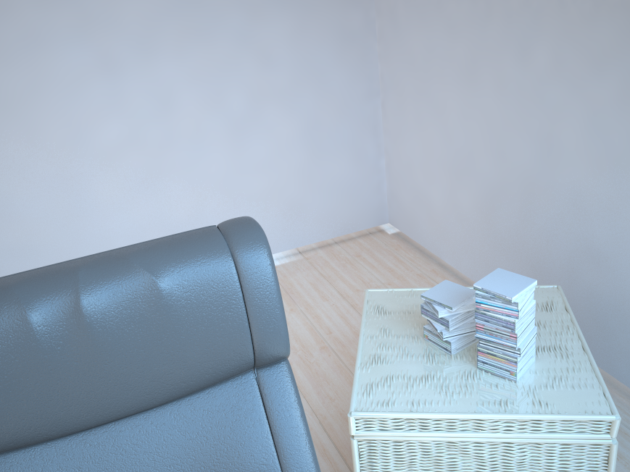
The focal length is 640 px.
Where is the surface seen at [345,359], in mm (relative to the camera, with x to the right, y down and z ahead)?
(140, 571, 2984)

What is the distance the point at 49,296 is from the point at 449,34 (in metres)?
2.46

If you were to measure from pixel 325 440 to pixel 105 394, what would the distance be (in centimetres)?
146

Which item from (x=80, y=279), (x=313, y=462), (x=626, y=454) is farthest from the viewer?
(x=626, y=454)

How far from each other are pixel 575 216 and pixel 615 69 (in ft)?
2.02

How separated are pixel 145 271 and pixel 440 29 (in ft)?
7.83

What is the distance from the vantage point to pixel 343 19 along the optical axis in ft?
11.9

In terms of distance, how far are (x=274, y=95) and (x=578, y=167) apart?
1.77m

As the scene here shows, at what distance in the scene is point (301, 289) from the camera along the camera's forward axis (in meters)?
3.63

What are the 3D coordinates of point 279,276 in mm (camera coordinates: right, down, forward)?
(-210, 242, 3799)

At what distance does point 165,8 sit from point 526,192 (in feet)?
6.56

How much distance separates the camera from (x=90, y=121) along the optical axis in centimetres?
331

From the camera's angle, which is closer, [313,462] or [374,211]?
[313,462]

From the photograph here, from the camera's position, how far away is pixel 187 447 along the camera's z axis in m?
1.26

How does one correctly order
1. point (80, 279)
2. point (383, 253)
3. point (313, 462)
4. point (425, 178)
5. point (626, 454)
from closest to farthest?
1. point (80, 279)
2. point (313, 462)
3. point (626, 454)
4. point (425, 178)
5. point (383, 253)

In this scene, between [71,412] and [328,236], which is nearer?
[71,412]

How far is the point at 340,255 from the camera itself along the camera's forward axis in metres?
3.98

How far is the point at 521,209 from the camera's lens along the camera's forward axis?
289cm

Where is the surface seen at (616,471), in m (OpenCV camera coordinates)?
(1.03, 0.81, 2.23)

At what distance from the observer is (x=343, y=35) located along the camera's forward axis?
3.67 m

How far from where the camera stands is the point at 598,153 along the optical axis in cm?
238

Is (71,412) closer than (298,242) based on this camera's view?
Yes

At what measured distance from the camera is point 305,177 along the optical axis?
153 inches
